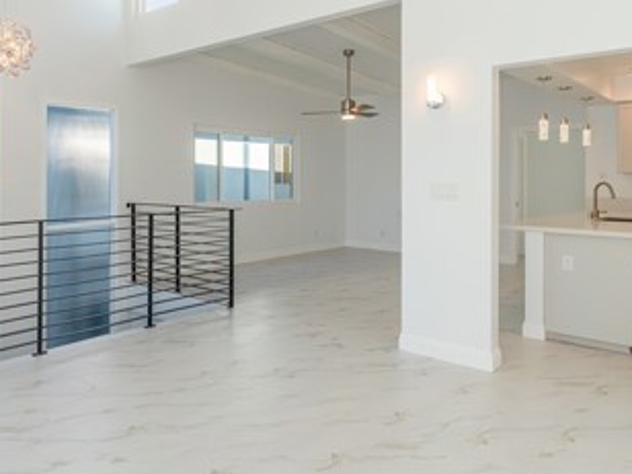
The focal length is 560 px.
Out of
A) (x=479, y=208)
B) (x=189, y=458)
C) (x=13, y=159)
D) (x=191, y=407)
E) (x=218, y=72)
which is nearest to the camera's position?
(x=189, y=458)

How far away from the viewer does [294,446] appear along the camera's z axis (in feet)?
9.95

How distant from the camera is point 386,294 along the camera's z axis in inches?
265

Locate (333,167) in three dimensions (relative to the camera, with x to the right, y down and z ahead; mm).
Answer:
(277, -1393, 10932)

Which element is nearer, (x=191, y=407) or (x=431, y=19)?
(x=191, y=407)

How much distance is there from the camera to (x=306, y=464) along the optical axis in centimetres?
286

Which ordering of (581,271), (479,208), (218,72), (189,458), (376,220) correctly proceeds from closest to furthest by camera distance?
(189,458)
(479,208)
(581,271)
(218,72)
(376,220)

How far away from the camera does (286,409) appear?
3.48 meters

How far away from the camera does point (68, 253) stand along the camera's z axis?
6.51 metres

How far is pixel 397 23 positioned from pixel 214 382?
475 cm

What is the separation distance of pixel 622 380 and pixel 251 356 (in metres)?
2.55

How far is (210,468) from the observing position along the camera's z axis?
2.76m

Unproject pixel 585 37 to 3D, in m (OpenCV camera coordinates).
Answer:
(1.64, -1.25, 3.58)

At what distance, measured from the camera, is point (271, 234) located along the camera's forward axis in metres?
9.65

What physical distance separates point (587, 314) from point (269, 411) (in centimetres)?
287

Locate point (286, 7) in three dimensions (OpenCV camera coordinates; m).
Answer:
(-0.29, -2.15, 5.01)

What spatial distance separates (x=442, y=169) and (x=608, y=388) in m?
1.76

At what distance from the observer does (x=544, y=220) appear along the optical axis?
5.59 m

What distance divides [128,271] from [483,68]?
5034 millimetres

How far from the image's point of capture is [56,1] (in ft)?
19.8

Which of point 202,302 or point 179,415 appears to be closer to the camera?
point 179,415

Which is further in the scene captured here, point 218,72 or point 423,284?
point 218,72

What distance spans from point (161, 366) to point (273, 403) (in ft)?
3.41
